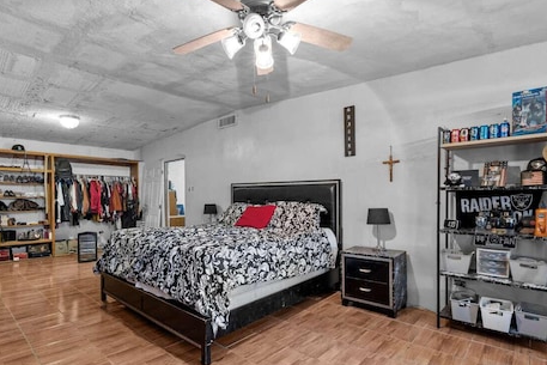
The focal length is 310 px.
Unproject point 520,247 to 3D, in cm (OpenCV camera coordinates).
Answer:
(217, 58, 282)

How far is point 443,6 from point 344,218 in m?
2.31

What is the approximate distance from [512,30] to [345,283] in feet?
8.54

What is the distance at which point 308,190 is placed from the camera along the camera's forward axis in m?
4.13

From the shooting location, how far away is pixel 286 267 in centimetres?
288

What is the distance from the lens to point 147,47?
2.79m

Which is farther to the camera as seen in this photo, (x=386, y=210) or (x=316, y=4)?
(x=386, y=210)

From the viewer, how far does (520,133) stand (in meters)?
2.58

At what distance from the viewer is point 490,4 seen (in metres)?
2.26

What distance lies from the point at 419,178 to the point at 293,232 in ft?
4.71

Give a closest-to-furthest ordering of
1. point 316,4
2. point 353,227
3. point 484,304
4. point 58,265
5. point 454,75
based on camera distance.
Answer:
1. point 316,4
2. point 484,304
3. point 454,75
4. point 353,227
5. point 58,265

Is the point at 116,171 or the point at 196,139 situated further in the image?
the point at 116,171

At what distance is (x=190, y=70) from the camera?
11.0 feet

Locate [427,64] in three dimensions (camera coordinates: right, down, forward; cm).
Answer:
(152, -116, 325)

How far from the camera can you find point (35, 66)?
10.0ft

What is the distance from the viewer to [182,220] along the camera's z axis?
6.86 m

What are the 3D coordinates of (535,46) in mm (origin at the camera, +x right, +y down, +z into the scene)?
(2199, -1136, 2812)

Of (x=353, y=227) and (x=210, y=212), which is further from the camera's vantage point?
(x=210, y=212)

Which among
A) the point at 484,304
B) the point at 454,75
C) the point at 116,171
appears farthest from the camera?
the point at 116,171

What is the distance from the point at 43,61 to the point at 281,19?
7.74ft

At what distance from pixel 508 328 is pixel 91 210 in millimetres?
6956

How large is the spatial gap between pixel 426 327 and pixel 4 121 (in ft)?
20.6

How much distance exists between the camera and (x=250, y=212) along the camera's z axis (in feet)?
13.3
